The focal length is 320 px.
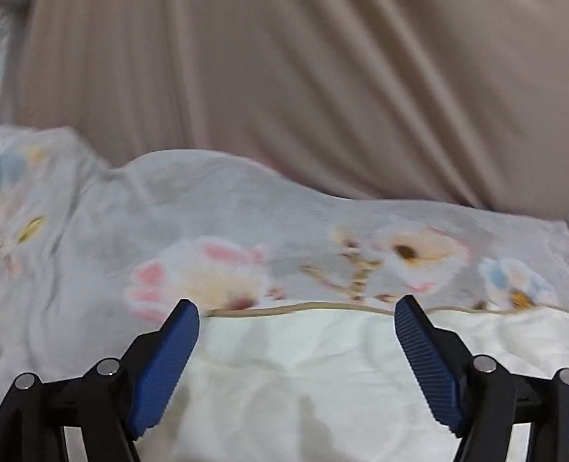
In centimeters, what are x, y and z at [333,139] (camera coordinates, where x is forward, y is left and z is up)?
(55.5, -8.6, 16.4)

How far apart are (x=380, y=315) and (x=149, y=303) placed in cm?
26.0

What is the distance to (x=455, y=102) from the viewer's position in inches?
18.84

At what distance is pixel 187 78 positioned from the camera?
20.06 inches

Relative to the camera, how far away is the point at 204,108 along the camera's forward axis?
546 millimetres

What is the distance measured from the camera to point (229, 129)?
1.867 feet

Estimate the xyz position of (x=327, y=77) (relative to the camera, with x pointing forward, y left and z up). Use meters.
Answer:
(0.485, -0.070, 0.253)

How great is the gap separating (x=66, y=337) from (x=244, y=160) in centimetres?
42.1

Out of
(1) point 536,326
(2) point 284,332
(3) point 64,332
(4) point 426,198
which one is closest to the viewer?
(2) point 284,332

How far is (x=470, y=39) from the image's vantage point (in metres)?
0.402

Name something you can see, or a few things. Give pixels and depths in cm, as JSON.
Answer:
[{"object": "beige curtain", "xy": [322, 31], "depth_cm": 43.9}, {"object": "cream-white garment", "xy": [322, 376], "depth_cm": 22.3}, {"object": "grey flowered bedspread", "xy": [244, 214], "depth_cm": 50.9}]

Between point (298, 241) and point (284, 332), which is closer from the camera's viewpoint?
point (284, 332)

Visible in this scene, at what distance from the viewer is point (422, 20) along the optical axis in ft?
1.318

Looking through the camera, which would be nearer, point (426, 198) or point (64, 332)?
point (64, 332)

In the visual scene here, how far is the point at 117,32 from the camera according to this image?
45.0cm

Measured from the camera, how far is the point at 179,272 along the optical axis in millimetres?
398

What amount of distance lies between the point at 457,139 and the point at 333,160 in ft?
0.799

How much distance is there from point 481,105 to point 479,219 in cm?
23.3
